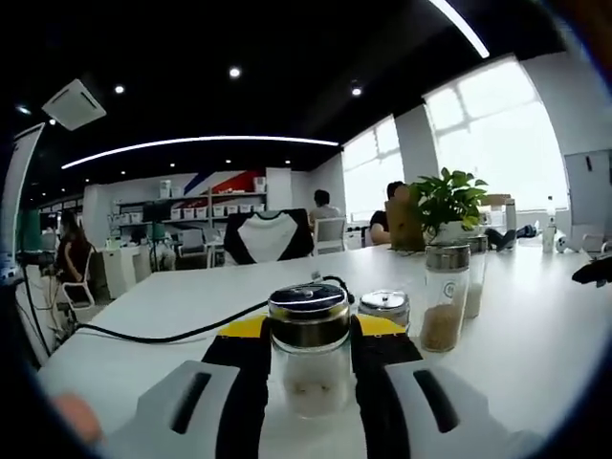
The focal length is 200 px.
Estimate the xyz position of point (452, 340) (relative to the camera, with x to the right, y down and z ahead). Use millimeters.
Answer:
(159, 127, 161)

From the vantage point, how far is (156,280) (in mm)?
524

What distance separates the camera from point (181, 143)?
3379mm

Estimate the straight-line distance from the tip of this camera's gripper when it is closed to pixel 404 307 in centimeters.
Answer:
7.7

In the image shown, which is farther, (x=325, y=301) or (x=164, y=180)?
(x=164, y=180)

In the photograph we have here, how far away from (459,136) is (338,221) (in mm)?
1984

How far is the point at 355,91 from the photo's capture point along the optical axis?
212.2 cm

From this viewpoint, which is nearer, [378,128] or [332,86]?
[332,86]

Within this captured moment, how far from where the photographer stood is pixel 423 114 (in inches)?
85.72

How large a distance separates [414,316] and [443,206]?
618 millimetres

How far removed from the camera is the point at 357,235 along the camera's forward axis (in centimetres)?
309.9

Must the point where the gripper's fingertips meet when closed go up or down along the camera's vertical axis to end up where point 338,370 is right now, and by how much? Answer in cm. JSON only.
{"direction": "down", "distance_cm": 2.6}

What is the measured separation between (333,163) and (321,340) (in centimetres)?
480.7

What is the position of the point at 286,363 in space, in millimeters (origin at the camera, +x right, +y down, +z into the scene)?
(-14, 73, 91)

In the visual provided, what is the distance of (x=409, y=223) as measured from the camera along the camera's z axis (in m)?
0.854

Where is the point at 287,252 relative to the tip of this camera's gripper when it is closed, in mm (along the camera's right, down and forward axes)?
(-124, 68, 867)

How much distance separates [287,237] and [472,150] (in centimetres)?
233.5

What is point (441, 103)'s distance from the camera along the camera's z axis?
6.259ft

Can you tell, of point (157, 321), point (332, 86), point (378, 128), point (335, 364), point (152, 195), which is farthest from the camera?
point (152, 195)

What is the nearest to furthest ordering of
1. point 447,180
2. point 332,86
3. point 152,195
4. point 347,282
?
point 347,282 < point 447,180 < point 332,86 < point 152,195

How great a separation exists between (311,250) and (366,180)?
3010 millimetres

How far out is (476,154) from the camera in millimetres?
1639

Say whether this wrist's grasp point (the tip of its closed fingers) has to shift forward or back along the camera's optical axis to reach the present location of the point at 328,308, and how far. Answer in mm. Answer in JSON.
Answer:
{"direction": "back", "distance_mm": 33}

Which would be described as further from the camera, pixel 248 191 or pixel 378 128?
pixel 248 191

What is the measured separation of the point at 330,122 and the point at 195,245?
3.585m

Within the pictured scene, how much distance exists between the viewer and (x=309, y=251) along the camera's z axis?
39.24 inches

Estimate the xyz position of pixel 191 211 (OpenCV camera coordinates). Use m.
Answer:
(-2.826, -0.402, 4.082)
